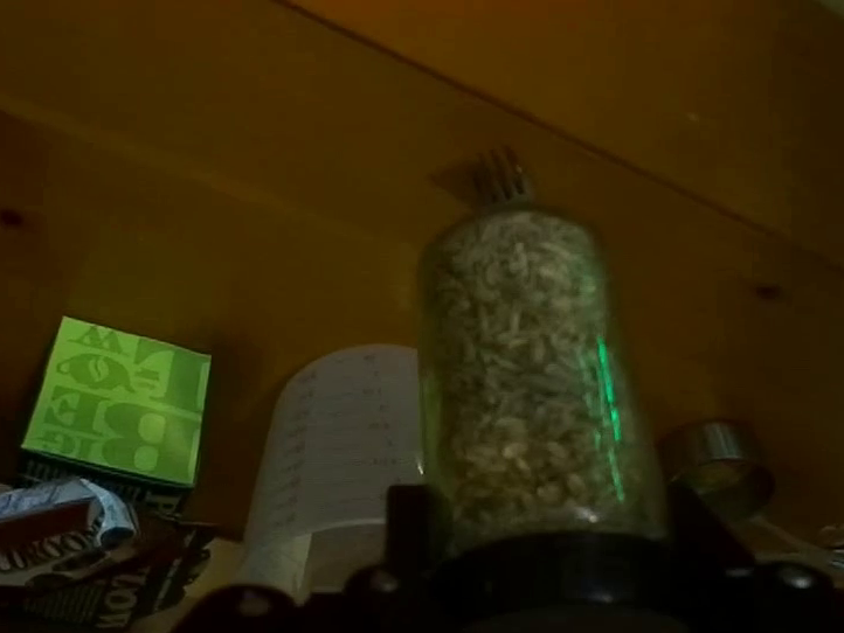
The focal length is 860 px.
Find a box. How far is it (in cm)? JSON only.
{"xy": [117, 412], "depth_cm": 35.8}
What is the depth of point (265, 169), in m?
0.33
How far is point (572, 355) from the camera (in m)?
0.16
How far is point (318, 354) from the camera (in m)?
0.40
